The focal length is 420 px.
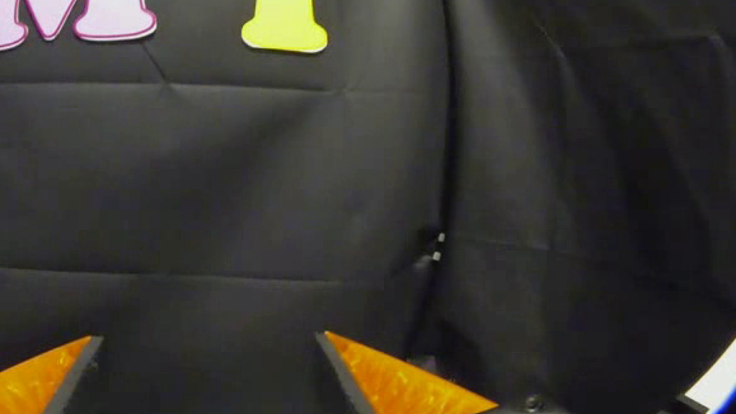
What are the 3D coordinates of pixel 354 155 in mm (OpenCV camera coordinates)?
(-25, -111, 795)

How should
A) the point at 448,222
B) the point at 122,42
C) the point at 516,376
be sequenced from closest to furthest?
the point at 122,42 < the point at 516,376 < the point at 448,222

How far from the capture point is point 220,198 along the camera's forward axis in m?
0.69

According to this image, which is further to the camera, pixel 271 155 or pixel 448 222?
pixel 448 222

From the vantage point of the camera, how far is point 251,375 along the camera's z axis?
2.459 ft

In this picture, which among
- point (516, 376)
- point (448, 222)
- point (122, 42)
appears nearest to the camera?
point (122, 42)

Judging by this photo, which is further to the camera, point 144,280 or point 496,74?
point 496,74

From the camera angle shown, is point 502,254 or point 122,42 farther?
point 502,254

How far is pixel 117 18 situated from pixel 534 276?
0.95 metres

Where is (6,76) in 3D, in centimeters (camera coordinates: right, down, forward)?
(-61.7, -26.9, 49.5)

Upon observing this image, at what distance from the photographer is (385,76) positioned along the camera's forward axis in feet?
2.67

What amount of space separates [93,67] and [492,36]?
0.78 metres

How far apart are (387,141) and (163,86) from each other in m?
0.44

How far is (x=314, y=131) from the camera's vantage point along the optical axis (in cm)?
75.6

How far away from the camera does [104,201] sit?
603 millimetres

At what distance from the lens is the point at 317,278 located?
30.85 inches

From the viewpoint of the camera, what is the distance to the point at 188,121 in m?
0.66

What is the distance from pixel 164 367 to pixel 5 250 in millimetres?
397

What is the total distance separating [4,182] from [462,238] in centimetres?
92.0

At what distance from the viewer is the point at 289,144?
737mm

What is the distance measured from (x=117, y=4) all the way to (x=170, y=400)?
906mm

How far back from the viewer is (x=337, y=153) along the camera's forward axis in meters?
0.78

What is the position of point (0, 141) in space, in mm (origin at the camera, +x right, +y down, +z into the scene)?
(-622, -126, 505)
